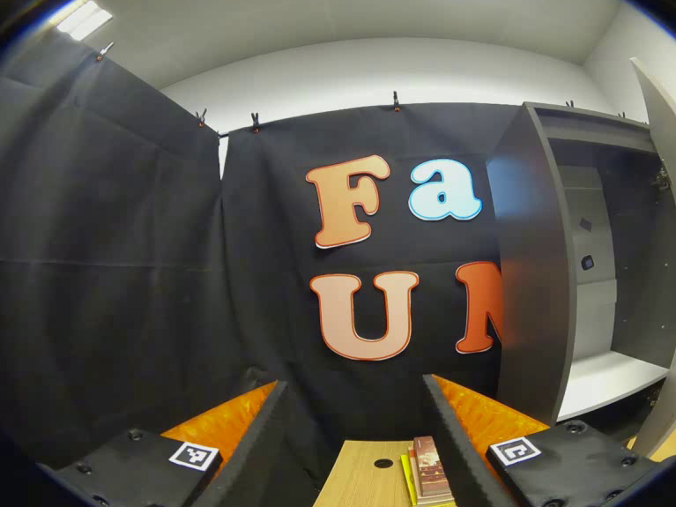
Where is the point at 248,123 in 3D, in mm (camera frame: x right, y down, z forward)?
(-391, -628, 1048)

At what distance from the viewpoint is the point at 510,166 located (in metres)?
0.473

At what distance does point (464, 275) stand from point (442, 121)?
0.616 meters

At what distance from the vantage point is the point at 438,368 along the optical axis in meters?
0.752

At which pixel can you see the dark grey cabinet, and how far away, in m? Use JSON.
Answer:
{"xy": [534, 287], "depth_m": 0.429}

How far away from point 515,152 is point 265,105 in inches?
50.58

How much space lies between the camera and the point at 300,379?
908 mm

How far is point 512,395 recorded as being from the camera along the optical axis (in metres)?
0.488

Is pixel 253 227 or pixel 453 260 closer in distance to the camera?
pixel 453 260

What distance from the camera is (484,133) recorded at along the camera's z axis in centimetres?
80.2

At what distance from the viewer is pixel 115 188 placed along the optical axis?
0.505 metres

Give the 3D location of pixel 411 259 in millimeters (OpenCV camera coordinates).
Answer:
(216, 21, 811)

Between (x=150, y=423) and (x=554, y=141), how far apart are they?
1.103 meters

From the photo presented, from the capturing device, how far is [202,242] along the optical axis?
32.34 inches

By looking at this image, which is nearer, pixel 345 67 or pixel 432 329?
pixel 432 329

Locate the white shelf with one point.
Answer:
[612, 374]

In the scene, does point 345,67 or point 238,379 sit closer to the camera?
point 238,379

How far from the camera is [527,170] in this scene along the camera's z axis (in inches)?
15.79

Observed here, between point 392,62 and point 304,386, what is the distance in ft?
6.018
